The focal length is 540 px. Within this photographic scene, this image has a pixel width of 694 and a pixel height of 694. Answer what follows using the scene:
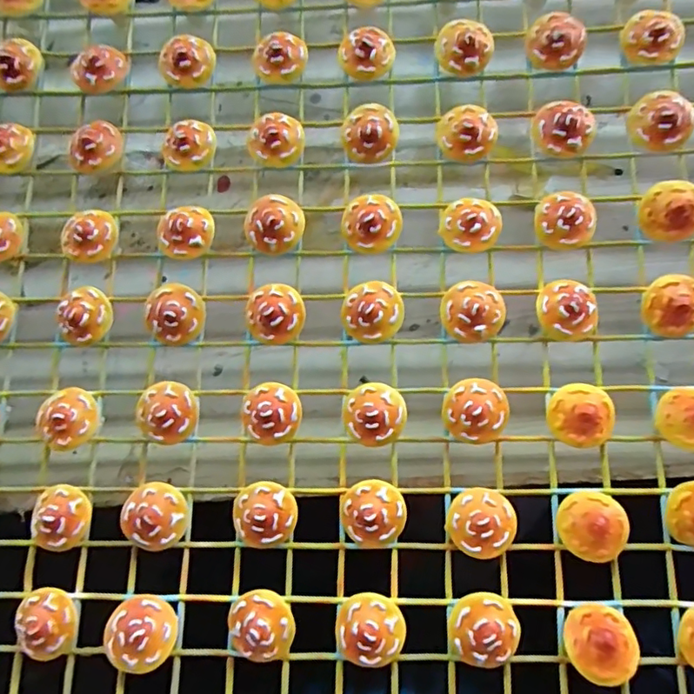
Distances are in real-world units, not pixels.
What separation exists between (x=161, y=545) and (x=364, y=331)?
0.300 feet

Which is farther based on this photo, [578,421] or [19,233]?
[19,233]

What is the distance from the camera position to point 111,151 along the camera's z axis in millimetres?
189

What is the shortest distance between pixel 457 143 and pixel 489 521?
4.85 inches

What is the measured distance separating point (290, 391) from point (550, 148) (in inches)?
4.71

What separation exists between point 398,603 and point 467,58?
0.591 feet

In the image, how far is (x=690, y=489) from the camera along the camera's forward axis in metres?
0.157

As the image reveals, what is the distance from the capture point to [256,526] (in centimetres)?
16.1

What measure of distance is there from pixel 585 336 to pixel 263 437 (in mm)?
107

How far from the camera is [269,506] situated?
0.530 feet

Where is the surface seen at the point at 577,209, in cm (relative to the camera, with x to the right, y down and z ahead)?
(7.4, -4.4, 17.3)

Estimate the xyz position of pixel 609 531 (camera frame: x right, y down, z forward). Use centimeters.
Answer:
(7.6, 5.4, 15.5)

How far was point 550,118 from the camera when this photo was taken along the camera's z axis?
180 millimetres

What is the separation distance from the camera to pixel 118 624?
0.156 metres

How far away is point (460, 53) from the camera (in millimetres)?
186

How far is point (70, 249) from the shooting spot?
18.2 centimetres

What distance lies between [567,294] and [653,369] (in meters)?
0.054

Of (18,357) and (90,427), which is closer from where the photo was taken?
(90,427)

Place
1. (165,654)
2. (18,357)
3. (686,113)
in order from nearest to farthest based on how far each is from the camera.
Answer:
(165,654) < (686,113) < (18,357)

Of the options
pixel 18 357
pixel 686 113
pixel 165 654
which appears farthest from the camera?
pixel 18 357

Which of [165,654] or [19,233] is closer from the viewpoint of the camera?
[165,654]

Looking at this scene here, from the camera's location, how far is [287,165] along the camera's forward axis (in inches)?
7.41

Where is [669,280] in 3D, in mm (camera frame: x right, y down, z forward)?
(102, -21, 170)
